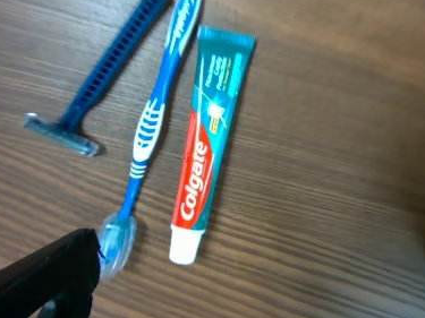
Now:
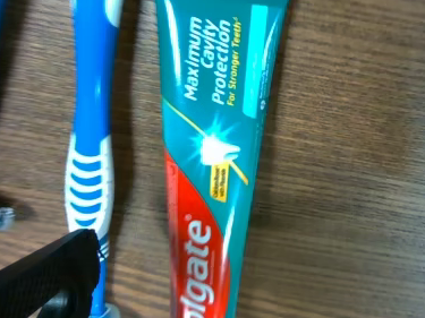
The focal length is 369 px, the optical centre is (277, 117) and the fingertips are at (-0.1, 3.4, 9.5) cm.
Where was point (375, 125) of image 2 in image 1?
[284, 112]
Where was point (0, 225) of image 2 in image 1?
[92, 150]
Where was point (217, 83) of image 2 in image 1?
[219, 81]
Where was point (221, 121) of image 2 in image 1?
[218, 97]
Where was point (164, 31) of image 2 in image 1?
[201, 59]
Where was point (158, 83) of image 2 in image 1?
[191, 82]
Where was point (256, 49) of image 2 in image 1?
[236, 69]
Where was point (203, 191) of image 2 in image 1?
[206, 128]
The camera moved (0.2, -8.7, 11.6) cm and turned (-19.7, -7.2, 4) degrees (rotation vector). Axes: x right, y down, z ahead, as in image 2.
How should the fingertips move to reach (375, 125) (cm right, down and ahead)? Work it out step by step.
In image 1: (284, 112)
Lens distortion: small
Without the rotation = (284, 112) rotated by (19.7, 7.2, -4) degrees = (328, -24)
Disparity in y = -24 − 125 = -149 px
Pixels from centre = -24 − 117 = -141 px
Depth = (focal length × move down − pixels from centre × move ahead) / disparity = (369 × (-8.7) − (-141) × 11.6) / (-149) = (-3210.3 − (-1635.6)) / (-149) = -1574.7 / (-149) = 10.6 cm
Right of the camera = (x − centre x) × depth / focal length = (375 − 277) × 10.6 / 369 = 2.8 cm
Down from the camera = (y − centre y) × depth / focal length = (125 − 117) × 10.6 / 369 = 0.2 cm
Offset = (right, down, depth) − fingertips = (2.8, 0.2, 10.6) − (-0.1, 3.4, 9.5) = (2.9, -3.2, 1.1) cm
If I closed now, would that point be between the fingertips? no
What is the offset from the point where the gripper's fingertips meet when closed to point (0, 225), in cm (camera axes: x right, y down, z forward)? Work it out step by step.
In image 1: (92, 150)
Lens distortion: small
Without the rotation = (92, 150) rotated by (19.7, 7.2, -4) degrees = (142, 34)
Disparity in y = 34 − 225 = -191 px
Pixels from centre = 34 − 117 = -83 px
Depth = (focal length × move down − pixels from centre × move ahead) / disparity = (369 × (-8.7) − (-83) × 11.6) / (-191) = (-3210.3 − (-962.8)) / (-191) = -2247.5 / (-191) = 11.8 cm
Right of the camera = (x − centre x) × depth / focal length = (0 − 277) × 11.8 / 369 = -8.9 cm
Down from the camera = (y − centre y) × depth / focal length = (225 − 117) × 11.8 / 369 = 3.5 cm
Offset = (right, down, depth) − fingertips = (-8.9, 3.5, 11.8) − (-0.1, 3.4, 9.5) = (-8.8, 0.1, 2.3) cm
If I closed now, would that point be between the fingertips? no
